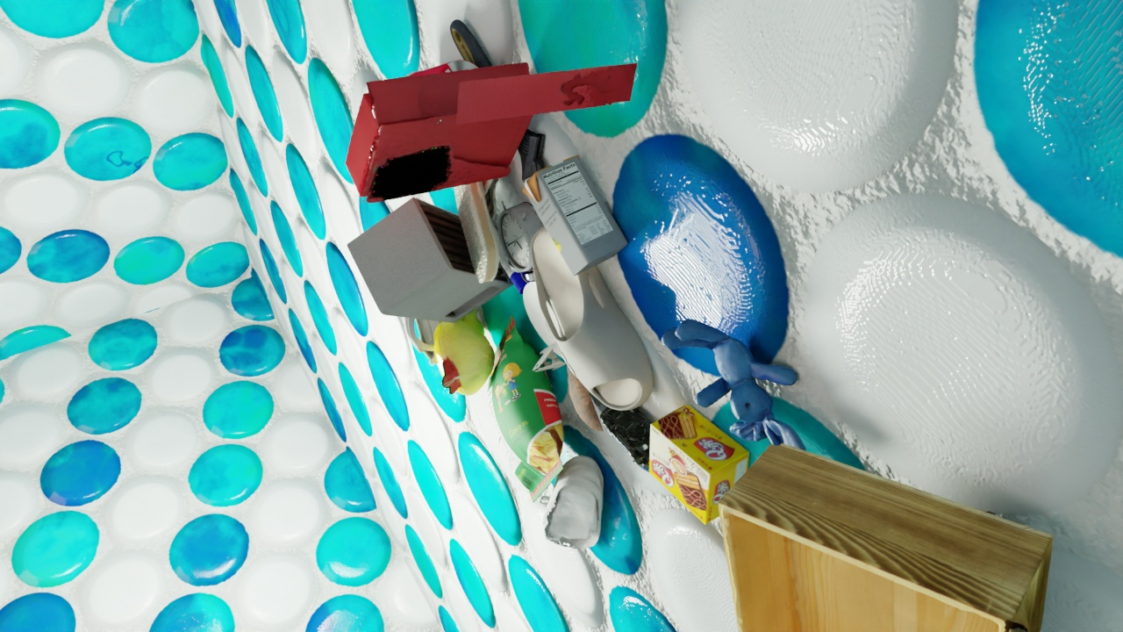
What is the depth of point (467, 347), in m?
1.289
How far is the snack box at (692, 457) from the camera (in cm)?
92.9
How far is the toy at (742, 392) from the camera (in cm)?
81.3
